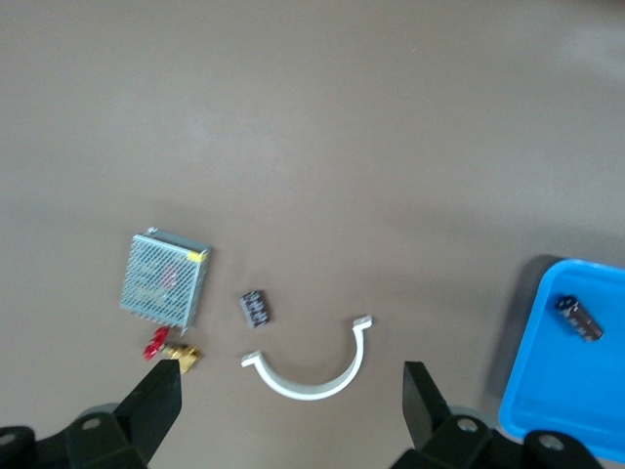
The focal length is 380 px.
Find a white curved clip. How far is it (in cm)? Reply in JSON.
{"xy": [298, 391], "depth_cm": 56.3}
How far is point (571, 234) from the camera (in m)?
0.511
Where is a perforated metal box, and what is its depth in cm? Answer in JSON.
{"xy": [166, 271], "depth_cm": 52.7}
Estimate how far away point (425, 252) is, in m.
0.531
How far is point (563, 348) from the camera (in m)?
0.533
